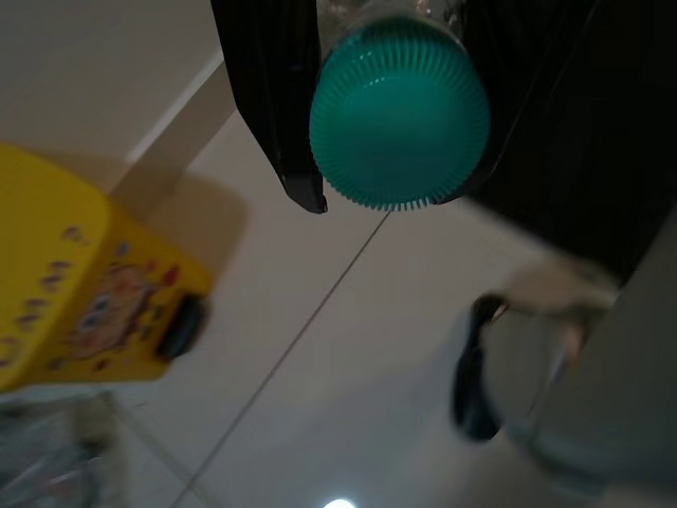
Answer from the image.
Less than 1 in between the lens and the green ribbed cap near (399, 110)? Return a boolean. False
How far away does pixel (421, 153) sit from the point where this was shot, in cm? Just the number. 6.9
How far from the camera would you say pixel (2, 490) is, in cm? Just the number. 43.6
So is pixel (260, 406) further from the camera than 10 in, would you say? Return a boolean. True
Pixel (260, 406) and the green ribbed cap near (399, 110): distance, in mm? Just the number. 558
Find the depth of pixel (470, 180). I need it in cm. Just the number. 8.6
